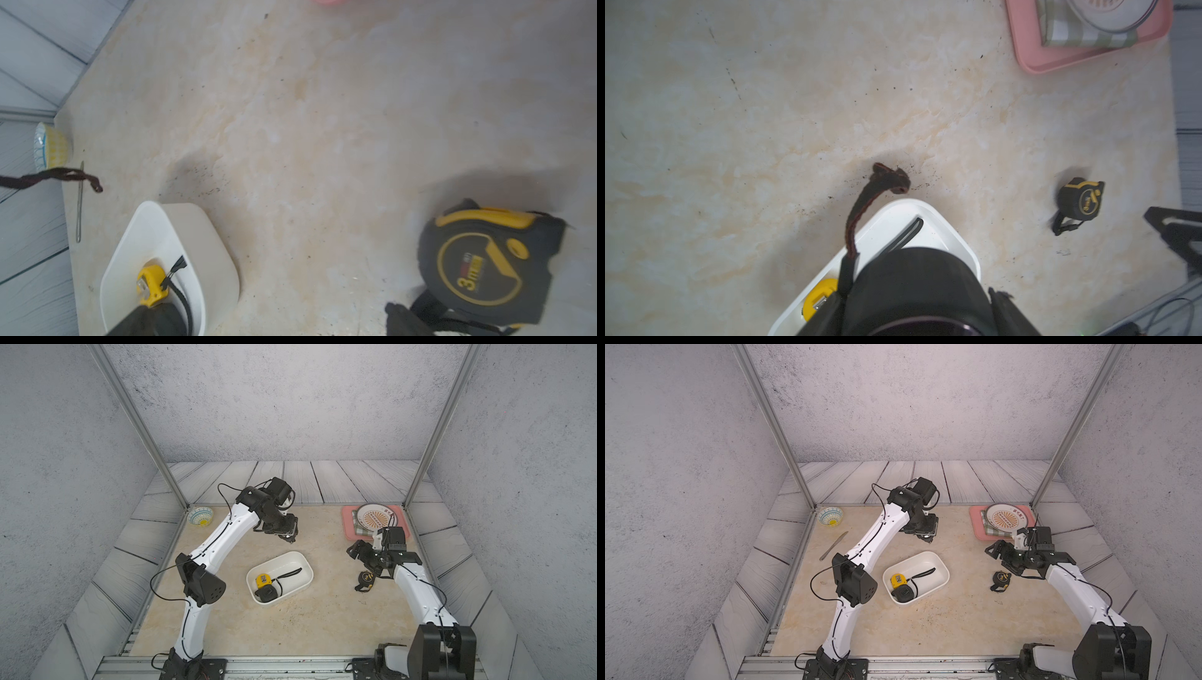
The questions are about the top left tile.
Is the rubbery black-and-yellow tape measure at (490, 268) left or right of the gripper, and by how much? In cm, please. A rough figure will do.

right by 12 cm

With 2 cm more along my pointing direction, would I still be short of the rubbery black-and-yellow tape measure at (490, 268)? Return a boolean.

true

